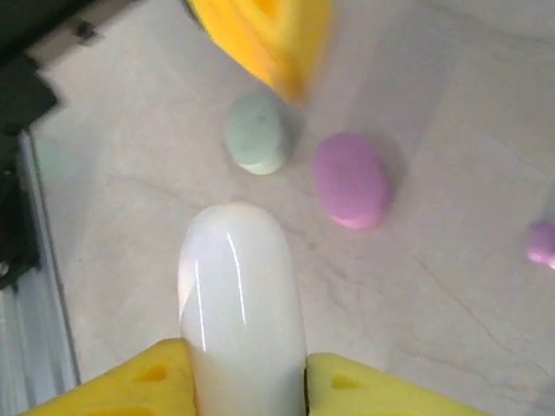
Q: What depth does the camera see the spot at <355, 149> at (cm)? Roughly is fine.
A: 33
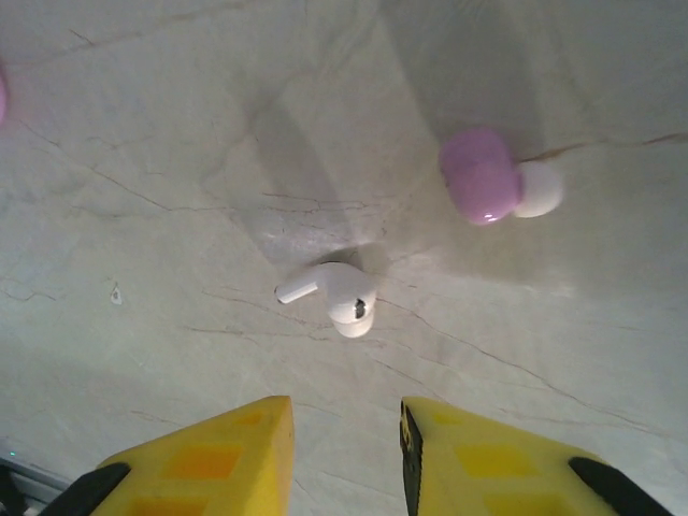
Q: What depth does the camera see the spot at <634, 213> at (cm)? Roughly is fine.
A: 9
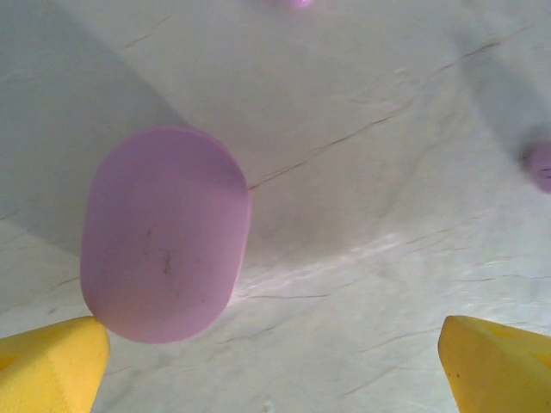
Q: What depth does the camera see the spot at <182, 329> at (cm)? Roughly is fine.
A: 8
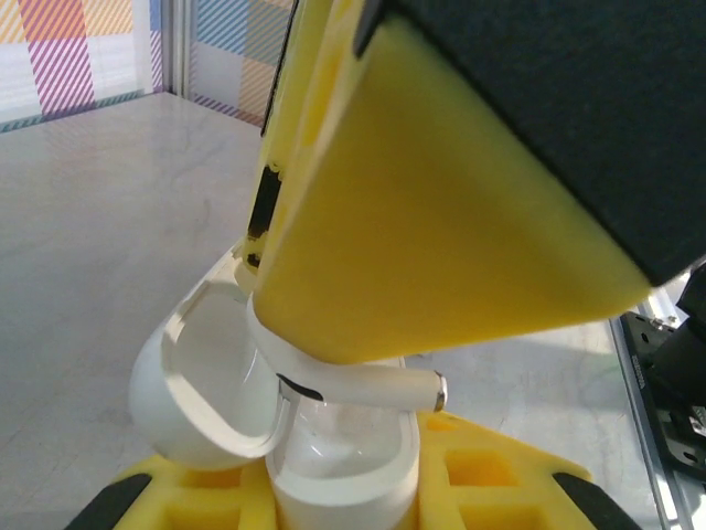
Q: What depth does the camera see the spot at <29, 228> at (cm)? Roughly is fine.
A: 37
